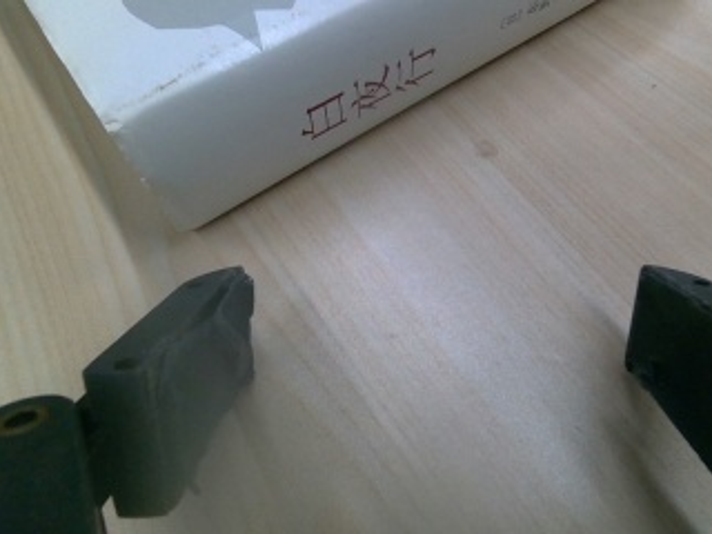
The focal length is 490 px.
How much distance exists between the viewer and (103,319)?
0.372ft

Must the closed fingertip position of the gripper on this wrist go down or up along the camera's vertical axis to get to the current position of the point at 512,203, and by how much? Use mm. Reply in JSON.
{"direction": "up", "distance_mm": 22}

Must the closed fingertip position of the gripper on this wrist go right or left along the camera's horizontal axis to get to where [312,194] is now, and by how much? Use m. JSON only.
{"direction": "left", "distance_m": 0.029}

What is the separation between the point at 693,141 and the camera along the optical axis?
12.4 cm

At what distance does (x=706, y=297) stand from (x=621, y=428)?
0.034 m

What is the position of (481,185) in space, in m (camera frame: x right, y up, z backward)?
(0.033, 0.021, -0.123)

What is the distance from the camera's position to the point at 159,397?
0.063 metres

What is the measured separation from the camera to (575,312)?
10.3cm

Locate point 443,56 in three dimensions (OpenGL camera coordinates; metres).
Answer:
(0.022, 0.053, -0.120)

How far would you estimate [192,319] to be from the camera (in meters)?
0.074

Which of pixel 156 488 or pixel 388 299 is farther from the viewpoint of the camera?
pixel 388 299

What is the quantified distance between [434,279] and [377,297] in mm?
14

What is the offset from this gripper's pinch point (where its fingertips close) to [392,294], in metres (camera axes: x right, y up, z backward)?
(-0.010, 0.000, 0.001)

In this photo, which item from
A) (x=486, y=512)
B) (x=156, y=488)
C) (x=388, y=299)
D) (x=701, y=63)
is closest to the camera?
(x=156, y=488)

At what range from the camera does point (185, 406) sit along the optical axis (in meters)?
0.069

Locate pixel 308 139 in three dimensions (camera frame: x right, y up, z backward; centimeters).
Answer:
(-1.1, 3.0, -11.3)

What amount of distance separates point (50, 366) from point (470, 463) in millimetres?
91

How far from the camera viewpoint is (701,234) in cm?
11.0

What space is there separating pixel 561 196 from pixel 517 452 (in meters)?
0.064

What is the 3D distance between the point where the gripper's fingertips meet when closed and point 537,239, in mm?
29

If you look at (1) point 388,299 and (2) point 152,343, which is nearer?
(2) point 152,343

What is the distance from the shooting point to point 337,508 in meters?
0.089

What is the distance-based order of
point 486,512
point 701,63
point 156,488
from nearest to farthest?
point 156,488 < point 486,512 < point 701,63

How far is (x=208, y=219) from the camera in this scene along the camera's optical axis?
0.117m

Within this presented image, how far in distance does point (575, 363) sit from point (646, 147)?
0.221 ft

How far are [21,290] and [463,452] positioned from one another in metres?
0.107

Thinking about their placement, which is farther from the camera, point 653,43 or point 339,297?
point 653,43
